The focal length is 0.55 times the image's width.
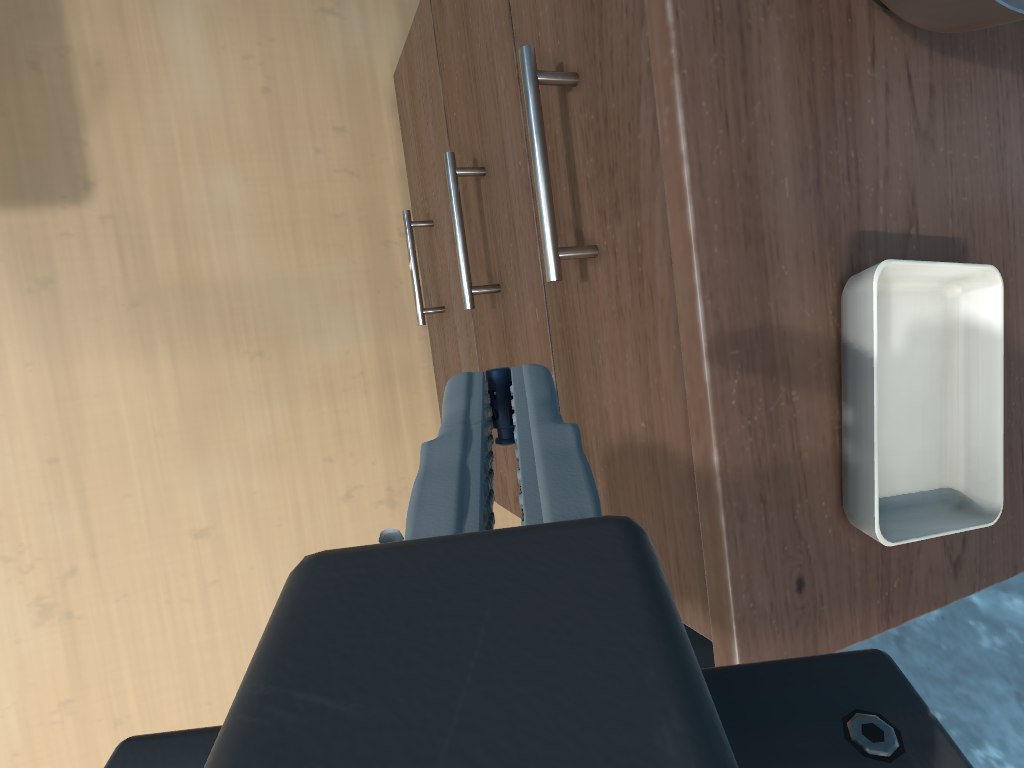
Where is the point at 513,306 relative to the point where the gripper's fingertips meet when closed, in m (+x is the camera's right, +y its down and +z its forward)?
(0.005, -0.086, 0.445)

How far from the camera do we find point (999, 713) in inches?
23.96

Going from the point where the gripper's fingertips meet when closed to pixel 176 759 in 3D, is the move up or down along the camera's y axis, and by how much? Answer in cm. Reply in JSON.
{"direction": "down", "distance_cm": 3.4}

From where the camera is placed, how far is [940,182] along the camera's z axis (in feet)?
1.297

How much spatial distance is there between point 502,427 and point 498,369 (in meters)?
0.017

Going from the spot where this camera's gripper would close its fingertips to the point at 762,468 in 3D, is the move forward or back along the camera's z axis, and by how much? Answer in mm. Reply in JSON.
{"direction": "forward", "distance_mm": 175}

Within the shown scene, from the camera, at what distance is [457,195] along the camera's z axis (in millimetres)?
617

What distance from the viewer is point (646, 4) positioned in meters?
0.329

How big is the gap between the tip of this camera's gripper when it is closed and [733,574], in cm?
24.1

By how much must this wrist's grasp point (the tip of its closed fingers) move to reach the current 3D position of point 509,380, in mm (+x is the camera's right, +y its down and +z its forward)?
(2, -4, -3)

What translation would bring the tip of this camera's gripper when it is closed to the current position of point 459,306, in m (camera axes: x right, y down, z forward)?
(-0.069, -0.110, 0.627)

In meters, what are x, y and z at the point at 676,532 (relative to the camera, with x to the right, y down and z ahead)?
(0.114, 0.102, 0.398)

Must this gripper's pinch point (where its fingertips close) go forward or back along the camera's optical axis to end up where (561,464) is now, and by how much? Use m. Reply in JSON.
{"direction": "back", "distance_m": 0.054}

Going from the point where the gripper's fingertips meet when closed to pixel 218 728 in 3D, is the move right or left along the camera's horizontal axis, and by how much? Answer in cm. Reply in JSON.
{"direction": "left", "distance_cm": 2.8}

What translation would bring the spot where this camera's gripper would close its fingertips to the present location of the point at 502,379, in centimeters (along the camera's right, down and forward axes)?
(0.0, -0.4, -0.4)

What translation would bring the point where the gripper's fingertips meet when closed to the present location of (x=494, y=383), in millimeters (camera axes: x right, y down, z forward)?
(-2, -3, -4)

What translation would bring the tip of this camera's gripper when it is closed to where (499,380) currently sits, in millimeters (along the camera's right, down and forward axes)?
(0, -4, -4)

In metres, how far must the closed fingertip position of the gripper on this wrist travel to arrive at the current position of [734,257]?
0.224
